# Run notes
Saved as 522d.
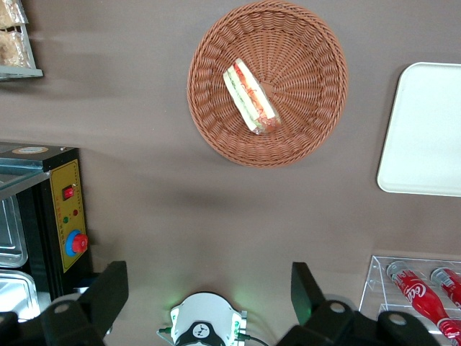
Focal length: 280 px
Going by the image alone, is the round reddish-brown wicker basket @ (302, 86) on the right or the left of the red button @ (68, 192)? right
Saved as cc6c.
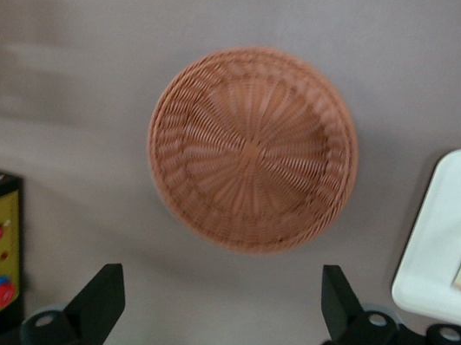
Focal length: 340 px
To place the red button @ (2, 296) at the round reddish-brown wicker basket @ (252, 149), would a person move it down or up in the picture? up
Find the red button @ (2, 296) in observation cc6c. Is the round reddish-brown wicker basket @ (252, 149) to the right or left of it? right
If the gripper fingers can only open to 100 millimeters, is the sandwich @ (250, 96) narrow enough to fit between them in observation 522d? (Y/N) Y
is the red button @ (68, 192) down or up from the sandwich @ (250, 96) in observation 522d down
